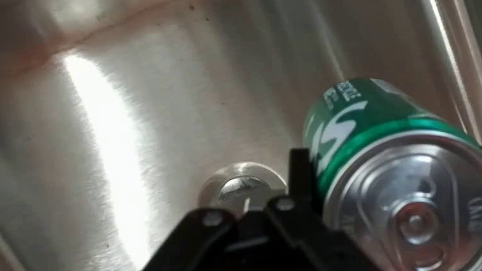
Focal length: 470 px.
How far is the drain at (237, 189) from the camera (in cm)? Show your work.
Real size ≈ 5.5 cm
Edges: (199, 204), (277, 174)
Apparent size = sqrt((277 - 199)^2 + (204 - 174)^2) = 84 px
Distance = focal length * real size / apparent size = 470 * 5.5 / 84 = 30.8 cm
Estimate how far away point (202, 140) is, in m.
0.297
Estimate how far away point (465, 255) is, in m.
0.142
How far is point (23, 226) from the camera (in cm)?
29.2
